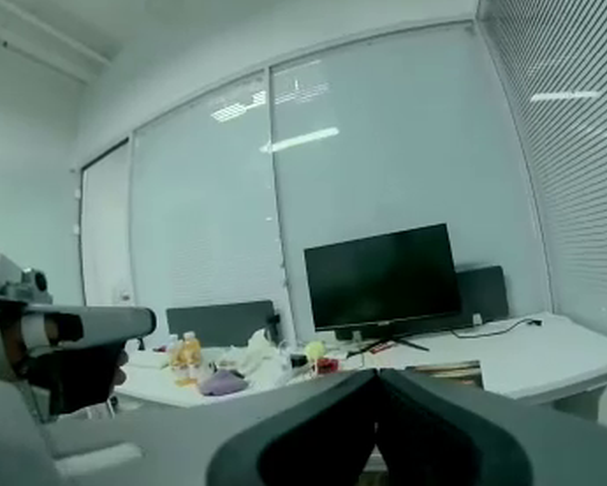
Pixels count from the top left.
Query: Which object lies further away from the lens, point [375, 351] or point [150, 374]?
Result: point [150, 374]
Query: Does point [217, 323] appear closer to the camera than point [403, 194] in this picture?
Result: No
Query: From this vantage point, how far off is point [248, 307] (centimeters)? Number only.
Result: 136.7
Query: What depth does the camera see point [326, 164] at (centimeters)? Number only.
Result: 126.2
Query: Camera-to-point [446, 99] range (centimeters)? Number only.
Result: 103.0
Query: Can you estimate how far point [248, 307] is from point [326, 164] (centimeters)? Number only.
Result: 79.9
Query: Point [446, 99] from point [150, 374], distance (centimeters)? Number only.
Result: 182.4
